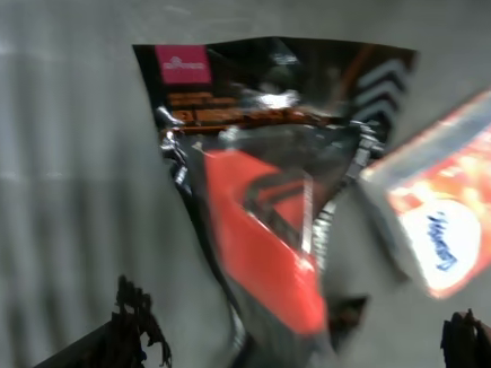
Distance and direction, both horizontal and vertical, from the gripper's aim to the red-and-white carton at (475, 192)? Answer: Right by 65 millimetres; up by 19 millimetres.
What's the forward offset of the pink label at (183, 64) from the fingertips along the tool axis? Answer: 58 millimetres.
You're looking through the wrist camera. How would you move to aim straight at the pink label at (183, 64)? Answer: Left by 36 millimetres; up by 60 millimetres.
Is the gripper going to be short of the red-and-white carton at (475, 192) even after moving 30 millimetres in the direction it points? Yes or no? Answer: Yes.
